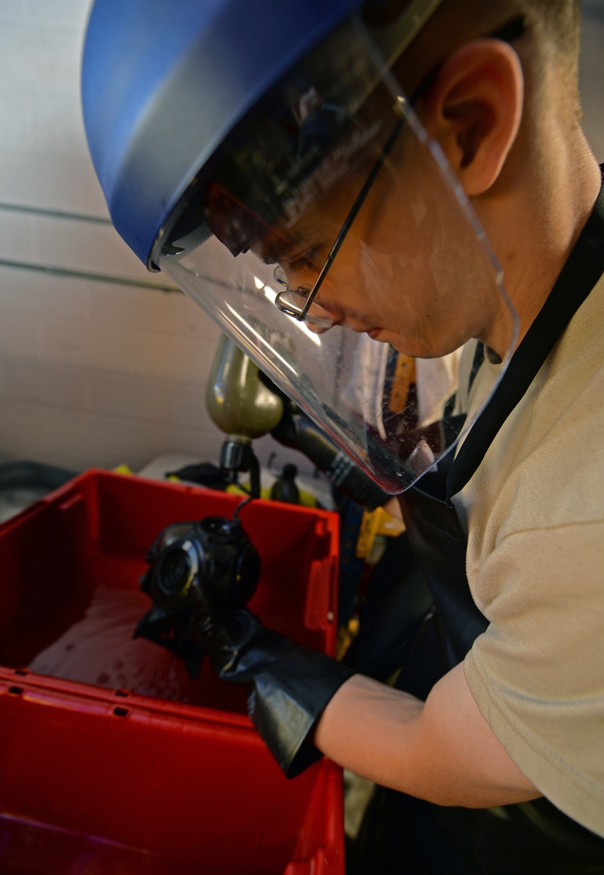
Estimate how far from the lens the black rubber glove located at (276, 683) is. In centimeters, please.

43.4 cm.

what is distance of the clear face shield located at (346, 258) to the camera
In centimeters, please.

30.7 cm.

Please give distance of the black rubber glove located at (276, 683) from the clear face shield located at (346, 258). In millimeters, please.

318 mm.

